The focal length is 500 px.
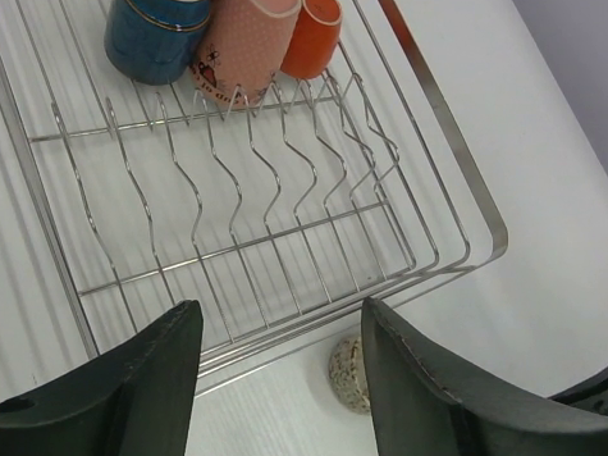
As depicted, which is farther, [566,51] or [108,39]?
[566,51]

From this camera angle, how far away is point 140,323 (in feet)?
1.076

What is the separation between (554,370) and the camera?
0.527 metres

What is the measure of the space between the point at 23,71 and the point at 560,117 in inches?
26.09

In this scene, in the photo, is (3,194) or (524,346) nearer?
(3,194)

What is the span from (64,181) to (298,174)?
0.191 m

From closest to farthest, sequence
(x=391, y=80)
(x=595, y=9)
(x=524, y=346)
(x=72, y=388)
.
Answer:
(x=72, y=388), (x=524, y=346), (x=391, y=80), (x=595, y=9)

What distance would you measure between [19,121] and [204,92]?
0.138 metres

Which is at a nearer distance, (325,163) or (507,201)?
(325,163)

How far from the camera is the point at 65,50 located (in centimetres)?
37.9

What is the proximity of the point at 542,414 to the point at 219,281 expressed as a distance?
1.035 ft

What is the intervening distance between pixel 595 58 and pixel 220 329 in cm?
69.2

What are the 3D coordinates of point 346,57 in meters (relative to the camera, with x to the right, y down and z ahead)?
(0.043, -0.177, 0.529)

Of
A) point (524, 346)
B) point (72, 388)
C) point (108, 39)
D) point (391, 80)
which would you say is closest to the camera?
point (72, 388)

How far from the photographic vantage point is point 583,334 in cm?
57.0

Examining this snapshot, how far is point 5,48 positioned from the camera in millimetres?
356

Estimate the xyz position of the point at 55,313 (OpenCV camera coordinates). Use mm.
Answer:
(-158, 54, 305)

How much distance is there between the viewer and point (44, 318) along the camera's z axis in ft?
0.990

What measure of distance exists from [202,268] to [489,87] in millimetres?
468

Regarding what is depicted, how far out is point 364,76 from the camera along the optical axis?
53.8cm

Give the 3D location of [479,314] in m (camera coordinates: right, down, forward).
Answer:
(0.173, 0.086, 0.501)

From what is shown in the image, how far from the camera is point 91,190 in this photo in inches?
13.56

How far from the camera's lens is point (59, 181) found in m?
0.336
